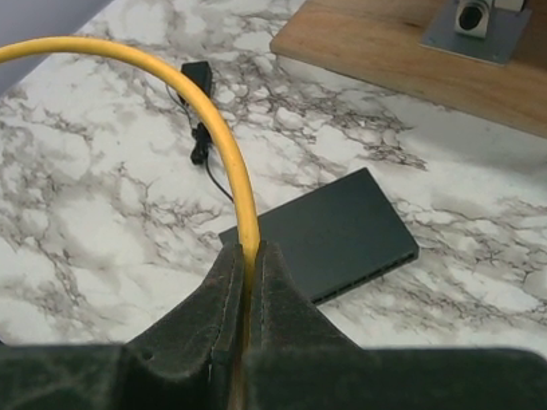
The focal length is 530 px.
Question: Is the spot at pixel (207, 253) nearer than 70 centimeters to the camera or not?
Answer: Yes.

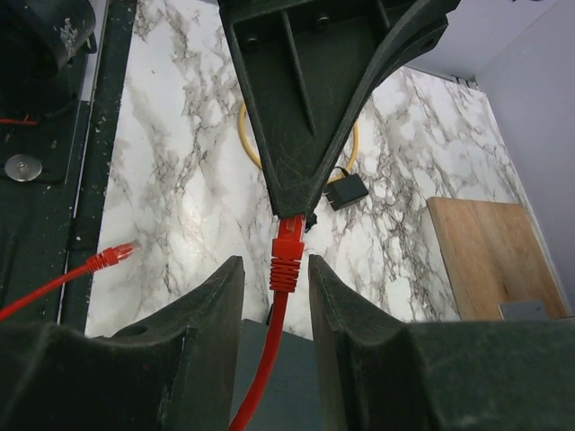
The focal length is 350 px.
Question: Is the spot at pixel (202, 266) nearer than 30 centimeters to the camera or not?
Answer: No.

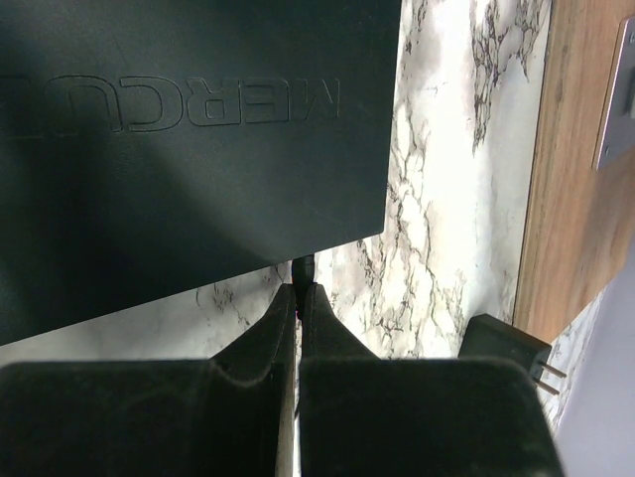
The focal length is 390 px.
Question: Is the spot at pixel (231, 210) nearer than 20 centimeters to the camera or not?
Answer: Yes.

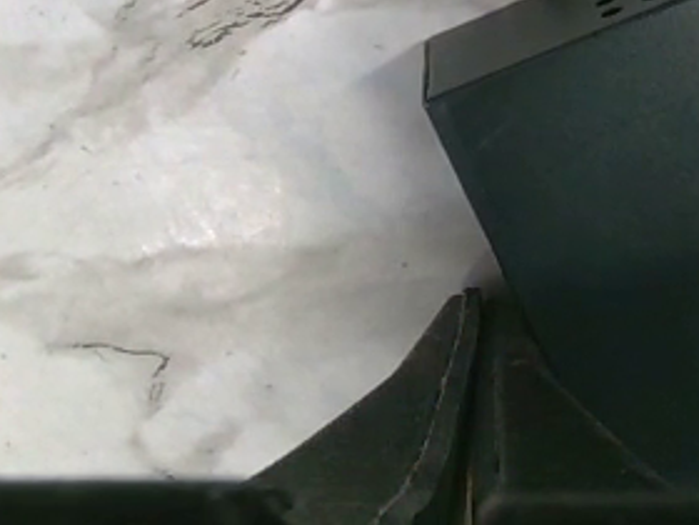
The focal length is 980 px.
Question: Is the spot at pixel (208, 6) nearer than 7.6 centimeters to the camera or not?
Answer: No.

